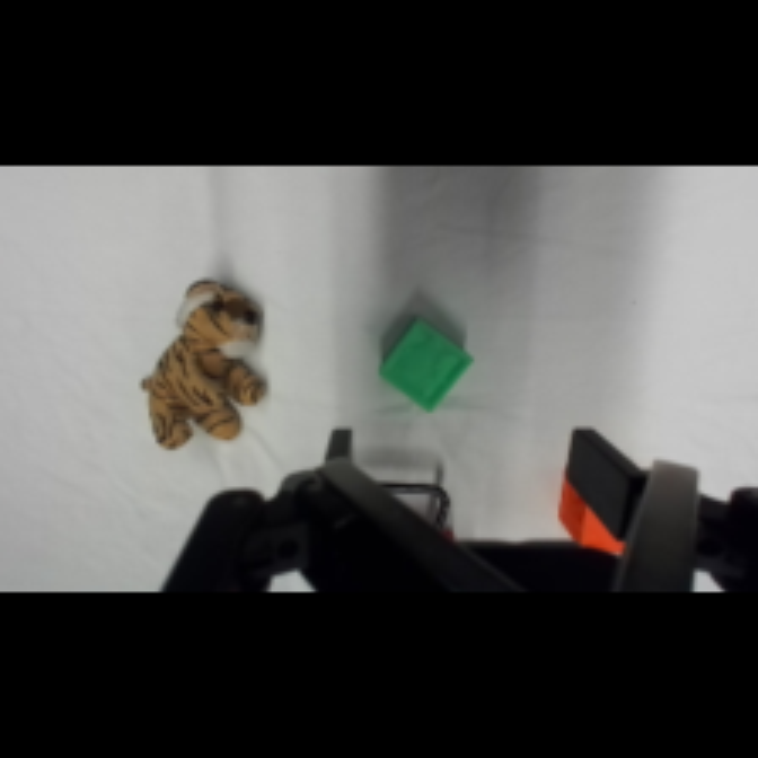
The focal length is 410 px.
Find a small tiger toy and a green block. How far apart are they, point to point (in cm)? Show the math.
Small tiger toy: at (204, 380), depth: about 32.7 cm
Green block: at (424, 363), depth: about 34.8 cm
Gap across the image: about 17.8 cm
Depth gap = 34.8 - 32.7 = 2.1 cm
Distance = sqrt(gap across the image^2 + depth gap^2) = sqrt(17.8^2 + 2.1^2) = 17.9 cm
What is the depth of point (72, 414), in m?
0.41
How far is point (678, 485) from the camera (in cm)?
10.0
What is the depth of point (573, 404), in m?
0.39
